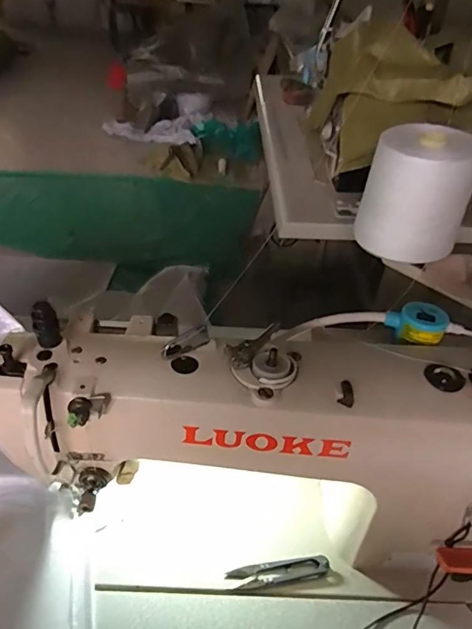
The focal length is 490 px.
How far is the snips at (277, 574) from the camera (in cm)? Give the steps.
Edge pixels: (225, 579), (329, 563)
Physical size ≈ 10.4 cm
Size in the image = √((329 − 225)² + (579 − 563)²) = 105 px
Depth = focal length × physical size ÷ size in the image = 490 × 10.4 ÷ 105 = 48.5 cm
